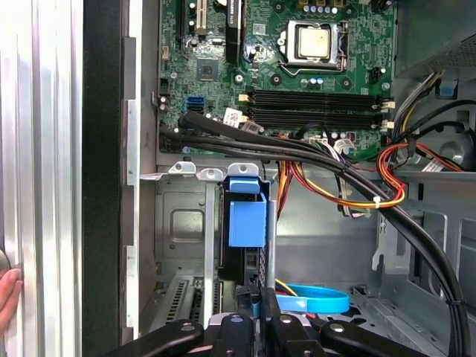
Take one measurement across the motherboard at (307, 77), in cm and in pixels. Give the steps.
Real span ≈ 24.5 cm
Endpoints: (160, 76), (391, 79)
Apparent span = sqrt((391 - 160)^2 + (79 - 76)^2) = 231 px
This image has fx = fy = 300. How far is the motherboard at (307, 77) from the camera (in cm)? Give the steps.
Distance from the camera = focal length * real span / apparent span = 300 * 24.5 / 231 = 31.8 cm
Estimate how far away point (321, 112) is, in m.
0.30
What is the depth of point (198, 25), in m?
0.28
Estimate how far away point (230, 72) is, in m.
0.30
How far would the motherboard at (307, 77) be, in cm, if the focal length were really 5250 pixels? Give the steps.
Distance from the camera = focal length * real span / apparent span = 5250 * 24.5 / 231 = 556.8 cm
